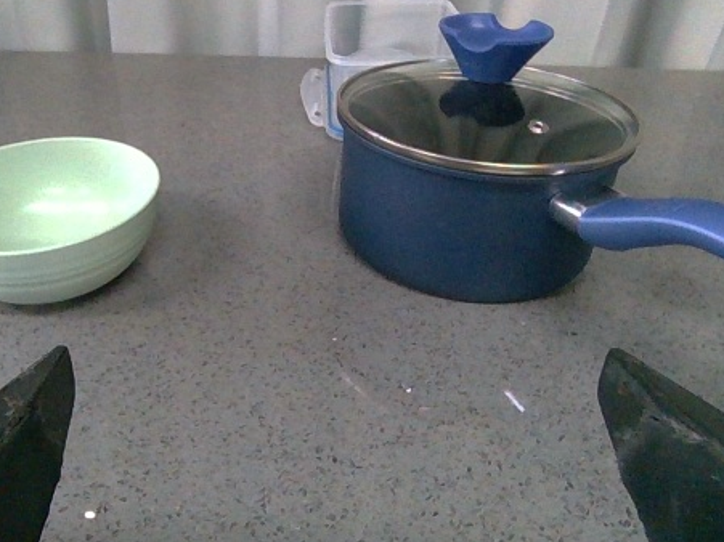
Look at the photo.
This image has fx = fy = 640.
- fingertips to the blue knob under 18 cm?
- no
